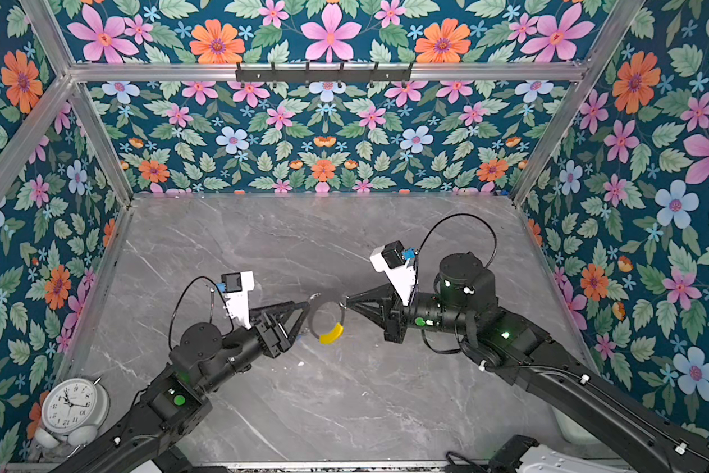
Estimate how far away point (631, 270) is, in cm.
86.0
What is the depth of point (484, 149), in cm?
114.9
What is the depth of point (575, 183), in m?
1.026
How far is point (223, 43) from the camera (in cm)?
91.1
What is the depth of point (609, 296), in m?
0.926
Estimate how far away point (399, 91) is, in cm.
101.7
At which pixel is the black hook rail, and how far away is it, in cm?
(274, 74), 94.0 cm
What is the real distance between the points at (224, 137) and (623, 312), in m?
1.023
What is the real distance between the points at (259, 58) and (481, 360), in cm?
76.7
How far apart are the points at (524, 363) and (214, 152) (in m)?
0.913
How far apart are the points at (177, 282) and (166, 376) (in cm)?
45.9
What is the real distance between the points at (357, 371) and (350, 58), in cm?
70.7
